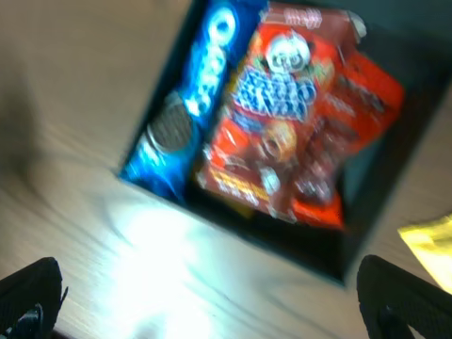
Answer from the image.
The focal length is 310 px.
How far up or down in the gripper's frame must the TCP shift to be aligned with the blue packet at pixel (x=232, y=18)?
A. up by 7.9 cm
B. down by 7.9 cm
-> A
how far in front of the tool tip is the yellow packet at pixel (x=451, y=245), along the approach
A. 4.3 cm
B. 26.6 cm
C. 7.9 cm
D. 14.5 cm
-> D
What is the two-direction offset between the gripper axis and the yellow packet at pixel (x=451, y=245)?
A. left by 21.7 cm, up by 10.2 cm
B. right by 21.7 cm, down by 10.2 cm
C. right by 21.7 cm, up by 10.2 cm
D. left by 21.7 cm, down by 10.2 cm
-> B
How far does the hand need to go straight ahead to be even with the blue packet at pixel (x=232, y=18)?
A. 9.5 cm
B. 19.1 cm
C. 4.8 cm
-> B
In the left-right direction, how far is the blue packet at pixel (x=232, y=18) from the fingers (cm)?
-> Right by 2.0 cm.
